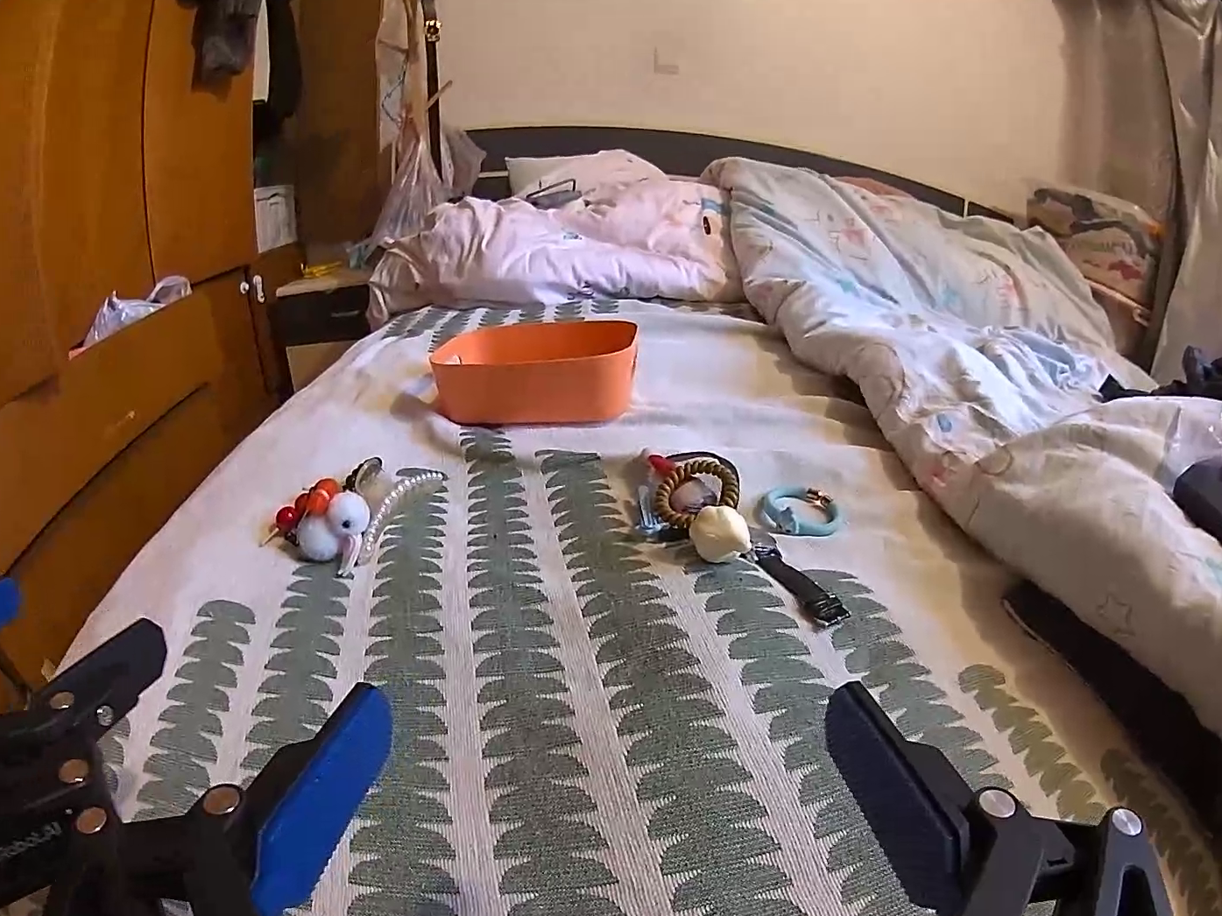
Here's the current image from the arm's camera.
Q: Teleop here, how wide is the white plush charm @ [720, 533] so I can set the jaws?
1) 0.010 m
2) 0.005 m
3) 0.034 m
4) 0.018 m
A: 3)
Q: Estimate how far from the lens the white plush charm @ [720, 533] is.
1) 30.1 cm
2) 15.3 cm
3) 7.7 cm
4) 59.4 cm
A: 1)
